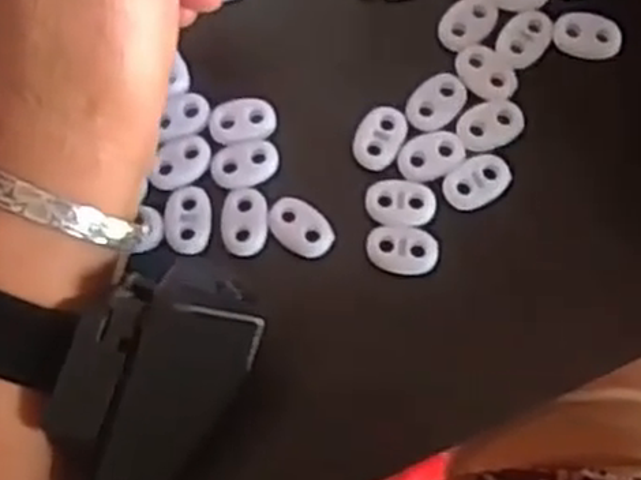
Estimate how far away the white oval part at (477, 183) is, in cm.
31.7
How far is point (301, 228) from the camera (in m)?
0.32
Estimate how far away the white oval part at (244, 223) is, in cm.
31.7
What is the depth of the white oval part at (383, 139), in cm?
32.4
